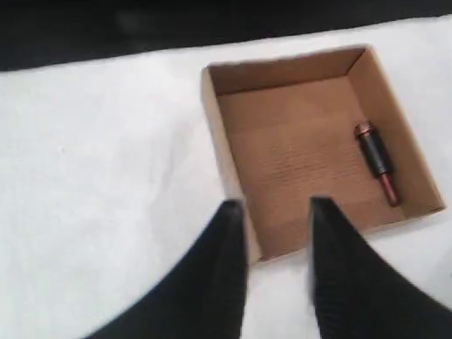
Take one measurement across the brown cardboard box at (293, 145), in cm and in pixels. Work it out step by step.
Actual span ≈ 14.6 cm
Opposite edges: (219, 167), (403, 115)
Span in the image = sqrt((403 - 219)^2 + (167 - 115)^2) = 191 px
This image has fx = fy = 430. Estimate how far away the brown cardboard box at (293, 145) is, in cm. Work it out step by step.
Distance from the camera = focal length * actual span / span in the image = 430 * 14.6 / 191 = 32.9 cm
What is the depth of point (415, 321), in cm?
6.4
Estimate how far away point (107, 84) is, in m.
0.34
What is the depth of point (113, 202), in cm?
30.3
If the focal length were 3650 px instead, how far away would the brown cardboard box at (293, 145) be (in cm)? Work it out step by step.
Distance from the camera = focal length * actual span / span in the image = 3650 * 14.6 / 191 = 279.0 cm
